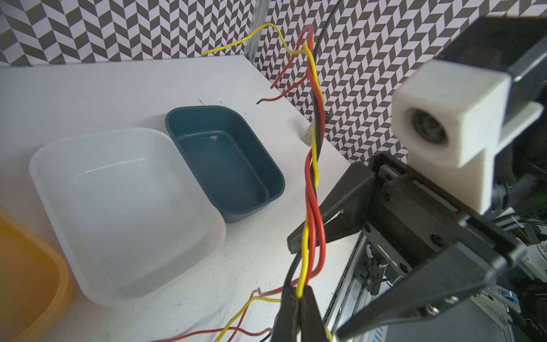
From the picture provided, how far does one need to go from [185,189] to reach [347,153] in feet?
1.896

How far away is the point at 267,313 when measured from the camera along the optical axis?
1.103ft

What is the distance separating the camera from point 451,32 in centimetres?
46.9

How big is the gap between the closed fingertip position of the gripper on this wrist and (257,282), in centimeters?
29.6

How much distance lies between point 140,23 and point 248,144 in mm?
380

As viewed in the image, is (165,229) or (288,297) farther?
(165,229)

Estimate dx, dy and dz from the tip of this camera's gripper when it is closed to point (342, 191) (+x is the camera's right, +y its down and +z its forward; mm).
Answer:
(37, -48, 53)

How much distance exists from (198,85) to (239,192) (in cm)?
37.7

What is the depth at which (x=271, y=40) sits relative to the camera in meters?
0.723

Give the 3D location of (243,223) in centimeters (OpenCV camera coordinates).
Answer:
(-11.0, 7.3, 41.2)

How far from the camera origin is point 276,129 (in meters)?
0.645

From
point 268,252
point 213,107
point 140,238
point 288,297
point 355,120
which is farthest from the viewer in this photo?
point 355,120

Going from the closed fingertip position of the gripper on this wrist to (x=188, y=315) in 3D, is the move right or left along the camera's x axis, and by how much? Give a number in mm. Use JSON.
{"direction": "left", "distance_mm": 161}

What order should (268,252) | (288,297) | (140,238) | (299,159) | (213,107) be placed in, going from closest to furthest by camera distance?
(288,297) → (140,238) → (268,252) → (213,107) → (299,159)

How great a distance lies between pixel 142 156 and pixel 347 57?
62.1cm

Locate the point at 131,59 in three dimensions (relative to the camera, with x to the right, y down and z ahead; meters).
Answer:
(-0.434, -0.315, 0.508)

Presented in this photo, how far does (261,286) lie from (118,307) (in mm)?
201

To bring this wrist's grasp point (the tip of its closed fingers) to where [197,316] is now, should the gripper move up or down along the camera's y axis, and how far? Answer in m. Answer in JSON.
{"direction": "down", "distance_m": 0.133}

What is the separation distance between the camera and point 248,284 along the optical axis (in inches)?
13.73

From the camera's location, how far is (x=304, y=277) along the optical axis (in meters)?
0.094

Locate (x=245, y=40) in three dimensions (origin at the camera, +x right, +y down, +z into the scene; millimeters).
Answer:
(-185, -518, 723)

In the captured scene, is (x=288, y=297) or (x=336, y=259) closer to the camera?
(x=288, y=297)

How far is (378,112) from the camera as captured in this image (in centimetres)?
63.3

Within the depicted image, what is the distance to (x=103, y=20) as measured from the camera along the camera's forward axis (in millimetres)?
421

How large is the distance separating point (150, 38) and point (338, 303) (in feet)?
2.507

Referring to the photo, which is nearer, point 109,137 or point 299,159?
point 109,137

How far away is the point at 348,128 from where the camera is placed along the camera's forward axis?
2.324 ft
